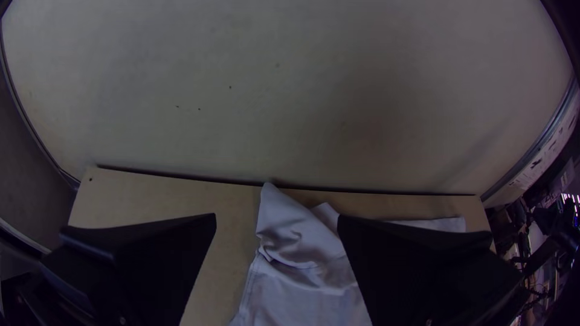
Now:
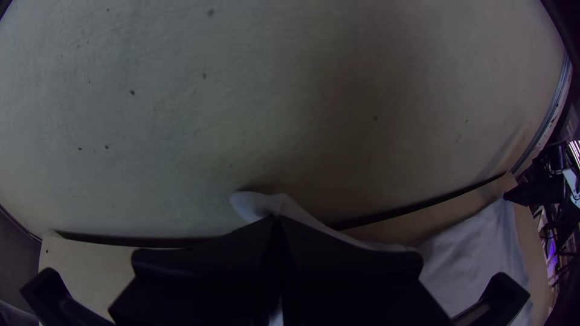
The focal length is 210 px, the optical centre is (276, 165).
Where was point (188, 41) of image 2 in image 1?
[266, 73]
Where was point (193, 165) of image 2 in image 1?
[246, 129]
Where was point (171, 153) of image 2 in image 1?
[237, 120]
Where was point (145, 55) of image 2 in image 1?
[244, 73]
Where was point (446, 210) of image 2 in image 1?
[400, 202]
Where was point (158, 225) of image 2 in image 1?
[202, 165]
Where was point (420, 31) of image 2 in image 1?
[376, 84]
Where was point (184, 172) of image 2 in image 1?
[239, 131]
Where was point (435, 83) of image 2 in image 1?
[385, 110]
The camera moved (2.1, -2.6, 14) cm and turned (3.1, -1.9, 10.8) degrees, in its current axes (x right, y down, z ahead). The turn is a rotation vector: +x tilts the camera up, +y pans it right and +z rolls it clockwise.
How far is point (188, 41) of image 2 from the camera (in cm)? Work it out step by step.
In image 1: (266, 73)
Lens distortion: too large to triangulate
Depth ≈ 8.1 cm
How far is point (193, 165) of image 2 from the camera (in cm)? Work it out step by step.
In image 1: (246, 129)
Lens distortion: too large to triangulate
Depth ≈ 14.2 cm
